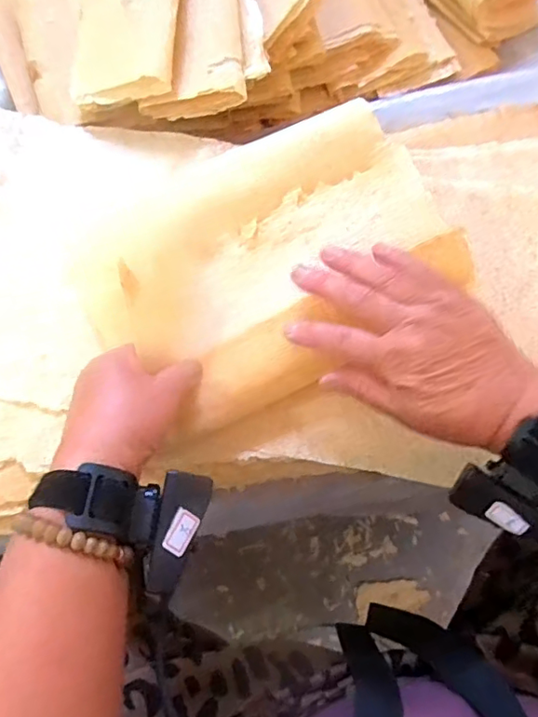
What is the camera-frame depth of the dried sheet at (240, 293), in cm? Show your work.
Edge pixels: (101, 346), (424, 186)
Real size parallel to the image plane: about 27.9 cm
Apparent size = sqrt((424 - 101)^2 + (346 - 186)^2) = 360 px
Focal length: about 550 px
Distance from the camera = focal length * real size / apparent size = 550 * 27.9 / 360 = 42.6 cm
